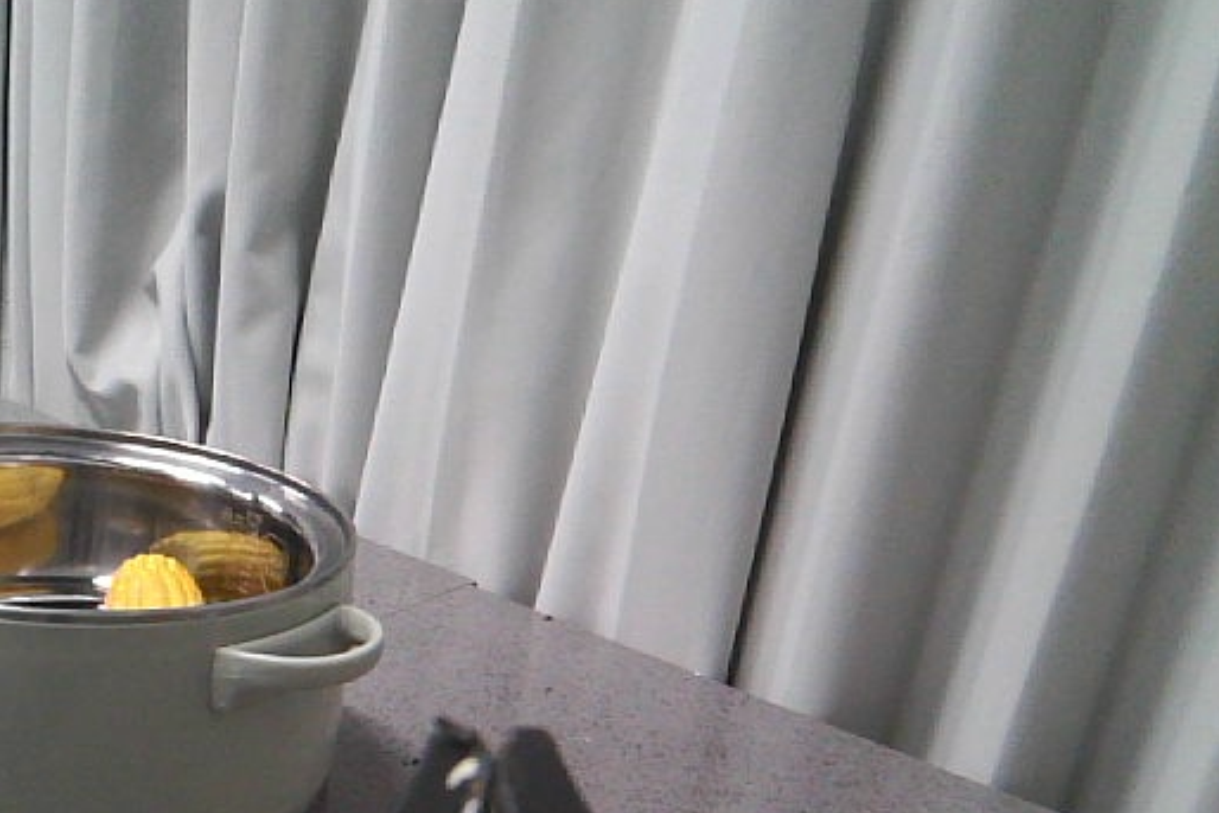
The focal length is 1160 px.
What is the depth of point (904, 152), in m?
0.694
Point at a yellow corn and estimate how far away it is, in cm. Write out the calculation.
Pixel: (145, 581)
Edges: (112, 580), (193, 580)
Size in pixels = 193 - 112 = 81 px
Real size ≈ 3.7 cm
Depth = focal length · real size / size in pixels = 1160 · 3.7 / 81 = 53.0 cm
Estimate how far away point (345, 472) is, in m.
0.956
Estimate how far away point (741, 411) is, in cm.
75.2
